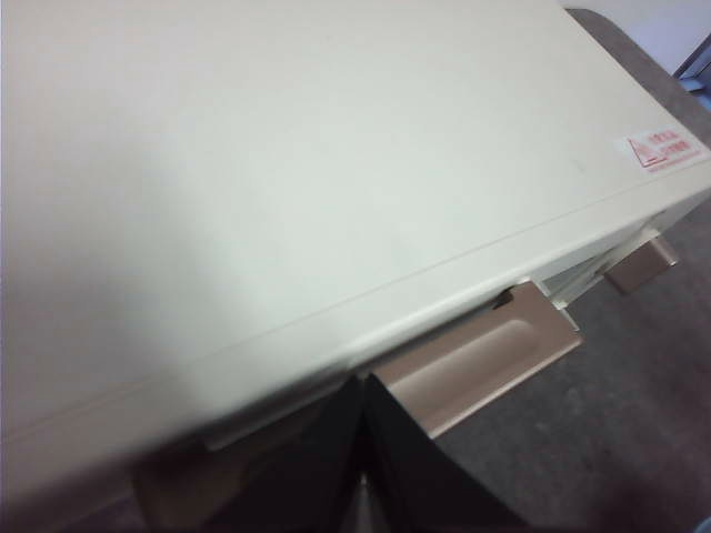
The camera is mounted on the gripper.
> The cream oven seen at (279, 167): left or right of the hand?
It's left for the cream oven seen at (279, 167).
> From the tips of the fingers, how far forward along the approach axis is the beige bar handle seen at (489, 355)?
3.0 cm forward.
> Compute the up-down displacement of the cream oven seen at (279, 167) from the gripper's pointing axis in the gripper frame.
Looks like 4.6 cm up.
> Where is the beige bar handle seen at (489, 355) left-right relative to the gripper fingers, and how far?
3.7 cm right, approximately.
> How much does the wrist need to advance for the fingertips to be even with the cream oven seen at (279, 167)?
The cream oven seen at (279, 167) is 5.0 cm ahead.
